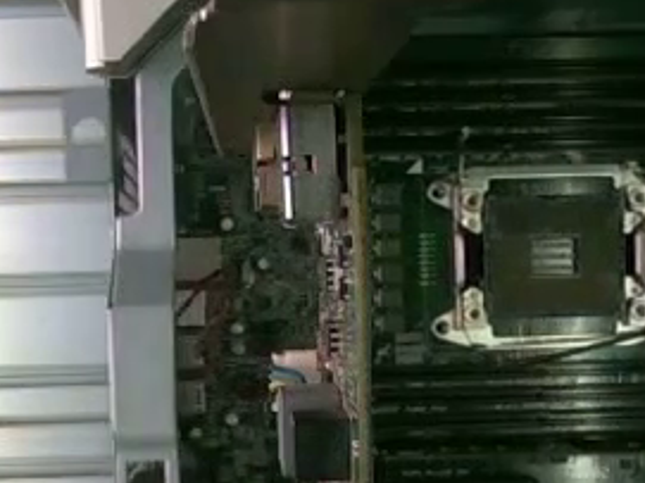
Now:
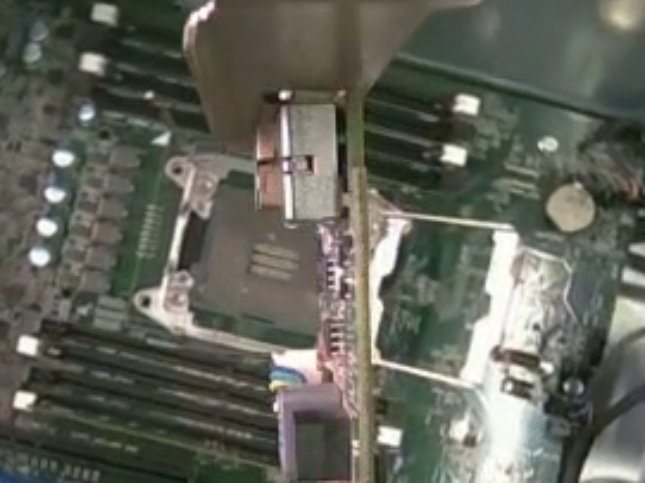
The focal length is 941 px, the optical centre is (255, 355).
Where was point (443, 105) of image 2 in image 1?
out of view
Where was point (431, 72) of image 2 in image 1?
out of view
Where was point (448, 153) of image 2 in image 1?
out of view
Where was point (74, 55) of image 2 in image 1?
hidden
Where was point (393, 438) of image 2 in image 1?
out of view
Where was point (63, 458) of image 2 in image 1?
out of view
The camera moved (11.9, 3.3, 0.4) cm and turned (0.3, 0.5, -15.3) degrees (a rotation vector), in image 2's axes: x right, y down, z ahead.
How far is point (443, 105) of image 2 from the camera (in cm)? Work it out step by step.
In image 1: out of view, so can't triangulate
Estimated depth ≈ 37.8 cm
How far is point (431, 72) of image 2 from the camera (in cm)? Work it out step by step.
In image 1: out of view, so can't triangulate
Estimated depth ≈ 37.7 cm
